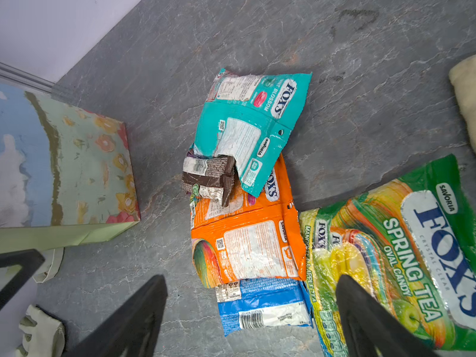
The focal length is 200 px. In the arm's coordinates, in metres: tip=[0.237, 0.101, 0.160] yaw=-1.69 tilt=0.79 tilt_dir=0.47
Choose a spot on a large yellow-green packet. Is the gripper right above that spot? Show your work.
Large yellow-green packet: pixel (403, 237)
Where the gripper would land: (307, 244)
Error right in the picture ≈ 0.077 m
Error up in the picture ≈ 0.011 m
Picture right, in the arm's axes = (cos(yaw), sin(yaw)) = (cos(-1.69), sin(-1.69)) = (-0.119, -0.993)
Picture up, in the arm's axes = (-sin(yaw), cos(yaw)) = (0.993, -0.119)
Move = error right × picture right + error up × picture up = 0.077 × (-0.119, -0.993) + 0.011 × (0.993, -0.119) = (0.002, -0.078) m
Target = tip + move = (0.237, 0.101) + (0.002, -0.078) = (0.239, 0.023) m
Distance to move = √(0.002² + (-0.078)²) = 0.078 m
Lined up (within 0.02 m)? 0.078 ≥ 0.02, so no
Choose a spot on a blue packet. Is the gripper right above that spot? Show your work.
Blue packet: pixel (262, 301)
Where the gripper would land: (307, 244)
Error right in the picture ≈ -0.057 m
Error up in the picture ≈ -0.064 m
Picture right, in the arm's axes = (cos(yaw), sin(yaw)) = (cos(-1.69), sin(-1.69)) = (-0.119, -0.993)
Picture up, in the arm's axes = (-sin(yaw), cos(yaw)) = (0.993, -0.119)
Move = error right × picture right + error up × picture up = -0.057 × (-0.119, -0.993) + (-0.064) × (0.993, -0.119) = (-0.057, 0.064) m
Target = tip + move = (0.237, 0.101) + (-0.057, 0.064) = (0.180, 0.165) m
Distance to move = √((-0.057)² + 0.064²) = 0.086 m
Lined up (within 0.02 m)? 0.086 ≥ 0.02, so no
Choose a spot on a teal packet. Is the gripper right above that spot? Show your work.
Teal packet: pixel (252, 109)
Where the gripper would land: (307, 244)
Error right in the picture ≈ -0.046 m
Error up in the picture ≈ 0.131 m
Picture right, in the arm's axes = (cos(yaw), sin(yaw)) = (cos(-1.69), sin(-1.69)) = (-0.119, -0.993)
Picture up, in the arm's axes = (-sin(yaw), cos(yaw)) = (0.993, -0.119)
Move = error right × picture right + error up × picture up = -0.046 × (-0.119, -0.993) + 0.131 × (0.993, -0.119) = (0.136, 0.030) m
Target = tip + move = (0.237, 0.101) + (0.136, 0.030) = (0.373, 0.131) m
Distance to move = √(0.136² + 0.030²) = 0.139 m
Lined up (within 0.02 m)? 0.139 ≥ 0.02, so no
